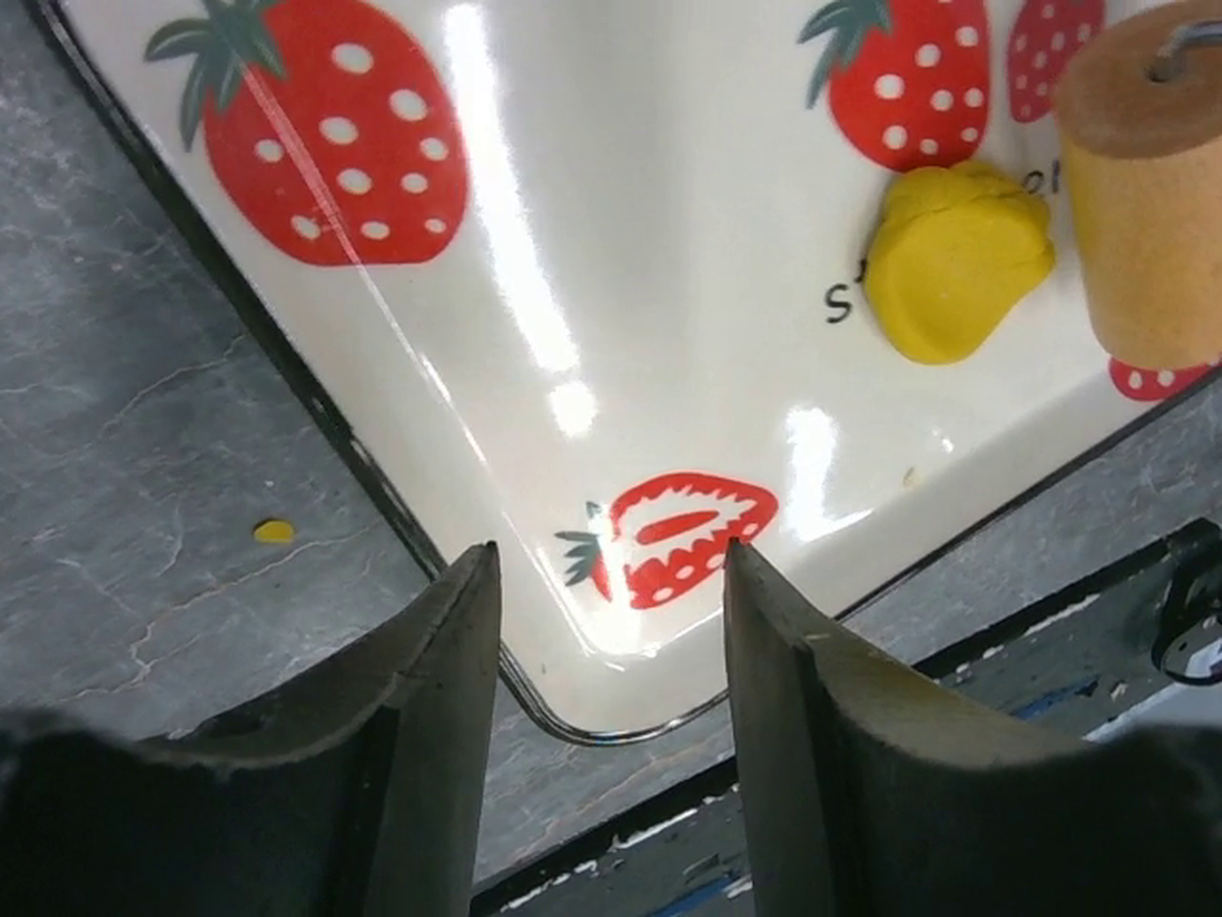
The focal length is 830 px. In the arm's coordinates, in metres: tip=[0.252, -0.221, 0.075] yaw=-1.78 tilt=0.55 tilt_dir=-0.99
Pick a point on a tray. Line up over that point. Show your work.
Tray: pixel (529, 199)
Spot straight below the gripper: (512, 425)
Error right in the image: about 0.006 m
Error up in the image: about 0.052 m
Image right, in the arm's axes = (cos(yaw), sin(yaw)) = (cos(-1.78), sin(-1.78)) = (-0.208, -0.978)
Image up, in the arm's axes = (-sin(yaw), cos(yaw)) = (0.978, -0.208)
Move = error right * image right + error up * image up = 0.006 * (-0.208, -0.978) + 0.052 * (0.978, -0.208) = (0.050, -0.017) m
New position = tip + move = (0.252, -0.221) + (0.050, -0.017) = (0.302, -0.238) m
Length of the move = sqrt(0.050^2 + (-0.017)^2) = 0.053 m
Already lined up (within 0.02 m)? 0.053 >= 0.02, so no
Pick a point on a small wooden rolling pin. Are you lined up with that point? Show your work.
Small wooden rolling pin: pixel (1169, 142)
Spot straight below the gripper: (512, 425)
Error right in the image: about 0.123 m
Error up in the image: about 0.065 m
Image right, in the arm's axes = (cos(yaw), sin(yaw)) = (cos(-1.78), sin(-1.78)) = (-0.208, -0.978)
Image up, in the arm's axes = (-sin(yaw), cos(yaw)) = (0.978, -0.208)
Move = error right * image right + error up * image up = 0.123 * (-0.208, -0.978) + 0.065 * (0.978, -0.208) = (0.038, -0.134) m
New position = tip + move = (0.252, -0.221) + (0.038, -0.134) = (0.290, -0.355) m
Length of the move = sqrt(0.038^2 + (-0.134)^2) = 0.139 m
Lined up (within 0.02 m)? 0.139 >= 0.02, so no
